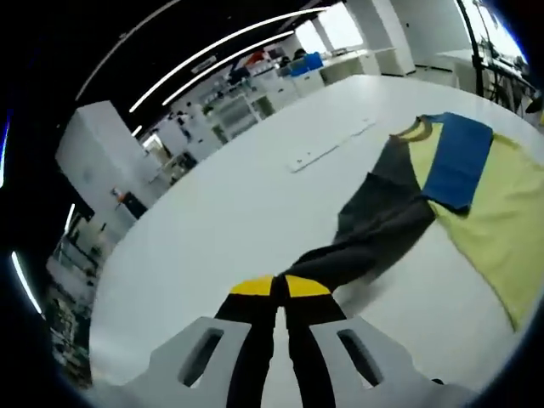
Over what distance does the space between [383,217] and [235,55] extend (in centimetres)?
656.6

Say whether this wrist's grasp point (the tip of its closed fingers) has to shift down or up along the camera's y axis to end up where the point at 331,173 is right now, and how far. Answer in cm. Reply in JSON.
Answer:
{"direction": "up", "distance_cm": 10.5}

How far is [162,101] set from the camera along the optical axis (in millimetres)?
3969

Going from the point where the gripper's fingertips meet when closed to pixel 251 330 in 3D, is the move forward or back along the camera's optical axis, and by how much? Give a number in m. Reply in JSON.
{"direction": "back", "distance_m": 0.065}

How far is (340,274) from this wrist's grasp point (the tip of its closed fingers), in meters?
0.055

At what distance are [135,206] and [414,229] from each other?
2747 millimetres

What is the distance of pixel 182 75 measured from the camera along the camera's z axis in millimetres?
3783

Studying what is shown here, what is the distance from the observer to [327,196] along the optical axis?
0.308 metres

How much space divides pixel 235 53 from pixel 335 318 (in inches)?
262.14

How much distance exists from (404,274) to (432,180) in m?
0.159

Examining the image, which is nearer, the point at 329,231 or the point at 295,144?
the point at 329,231

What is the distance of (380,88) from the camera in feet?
1.764

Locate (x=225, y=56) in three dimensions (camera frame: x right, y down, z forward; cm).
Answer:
(-173.5, -469.0, 424.9)

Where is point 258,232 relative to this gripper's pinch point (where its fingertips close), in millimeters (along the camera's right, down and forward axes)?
(-36, 7, 208)

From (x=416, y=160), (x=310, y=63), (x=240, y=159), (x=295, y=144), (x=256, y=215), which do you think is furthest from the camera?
(x=310, y=63)

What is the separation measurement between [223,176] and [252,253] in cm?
37.9

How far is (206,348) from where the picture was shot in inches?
1.85

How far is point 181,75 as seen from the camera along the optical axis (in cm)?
375.9

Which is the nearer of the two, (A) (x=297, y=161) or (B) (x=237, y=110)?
(A) (x=297, y=161)

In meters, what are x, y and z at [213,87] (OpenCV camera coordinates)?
(-2.156, -3.735, 4.809)

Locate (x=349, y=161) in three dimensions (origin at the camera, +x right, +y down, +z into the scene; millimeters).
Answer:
(143, -80, 340)

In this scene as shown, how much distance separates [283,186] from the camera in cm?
39.0

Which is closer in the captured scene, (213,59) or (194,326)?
(194,326)

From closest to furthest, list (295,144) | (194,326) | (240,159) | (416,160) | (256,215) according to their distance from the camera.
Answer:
1. (194,326)
2. (416,160)
3. (256,215)
4. (295,144)
5. (240,159)

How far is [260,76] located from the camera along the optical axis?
1.806m

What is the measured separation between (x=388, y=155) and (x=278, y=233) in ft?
0.839

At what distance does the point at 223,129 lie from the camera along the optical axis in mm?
2038
